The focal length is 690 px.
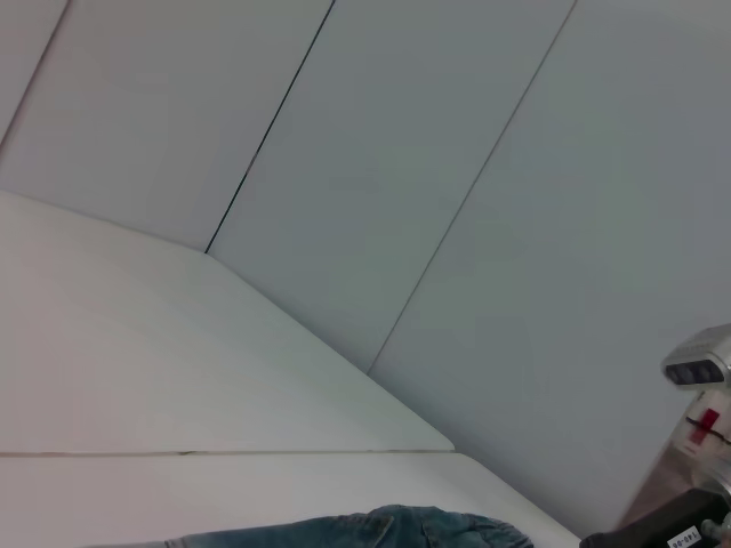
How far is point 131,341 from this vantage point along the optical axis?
0.667m

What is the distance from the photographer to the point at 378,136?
1.106 metres

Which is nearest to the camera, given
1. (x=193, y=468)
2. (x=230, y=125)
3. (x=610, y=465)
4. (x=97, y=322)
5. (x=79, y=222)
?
(x=193, y=468)

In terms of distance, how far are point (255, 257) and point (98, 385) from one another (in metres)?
0.664

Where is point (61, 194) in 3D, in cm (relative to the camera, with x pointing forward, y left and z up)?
(100.0, 42.3, 11.9)

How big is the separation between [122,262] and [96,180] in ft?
0.597

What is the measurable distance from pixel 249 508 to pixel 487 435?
1.688 ft

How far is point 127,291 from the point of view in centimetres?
80.4

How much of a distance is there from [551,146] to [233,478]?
656mm

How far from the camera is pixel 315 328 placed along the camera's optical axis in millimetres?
1110

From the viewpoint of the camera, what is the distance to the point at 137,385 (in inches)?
22.90

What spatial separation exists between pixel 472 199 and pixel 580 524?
45.4 cm

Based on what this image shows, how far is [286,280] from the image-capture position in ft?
3.792

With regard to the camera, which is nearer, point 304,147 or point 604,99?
point 604,99

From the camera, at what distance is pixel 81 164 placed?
100.2 centimetres

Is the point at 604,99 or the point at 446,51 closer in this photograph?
the point at 604,99

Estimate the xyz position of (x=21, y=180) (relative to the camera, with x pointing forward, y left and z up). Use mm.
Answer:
(950, 455, 131)

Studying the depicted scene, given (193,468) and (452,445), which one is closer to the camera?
(193,468)

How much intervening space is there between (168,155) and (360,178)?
0.303 m

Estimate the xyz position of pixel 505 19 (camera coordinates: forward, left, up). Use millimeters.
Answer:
(1022, -215, 376)

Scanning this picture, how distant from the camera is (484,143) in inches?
39.73

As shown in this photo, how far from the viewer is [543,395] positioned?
90.8 cm

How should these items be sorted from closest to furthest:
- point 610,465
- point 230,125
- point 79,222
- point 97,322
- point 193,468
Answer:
point 193,468 → point 97,322 → point 610,465 → point 79,222 → point 230,125
